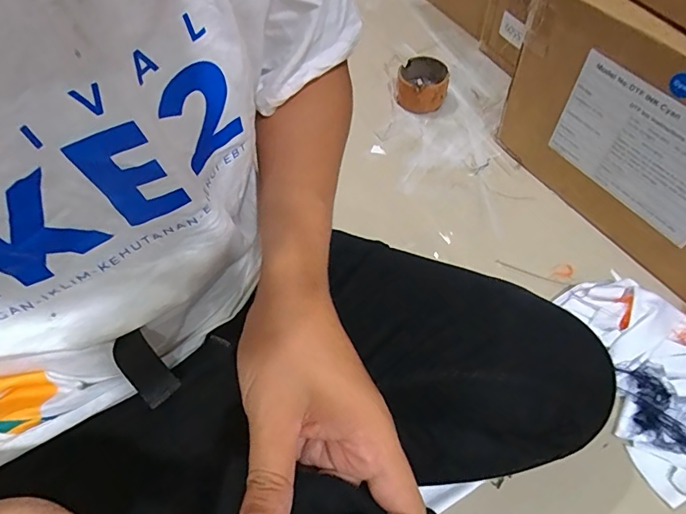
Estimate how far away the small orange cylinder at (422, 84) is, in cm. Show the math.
Endpoints: (422, 55), (422, 113)
True span: about 9.7 cm
Apparent span = 113 - 55 = 58 px
Focal length: about 470 px
Depth = focal length * true span / apparent span = 470 * 9.7 / 58 = 78.6 cm
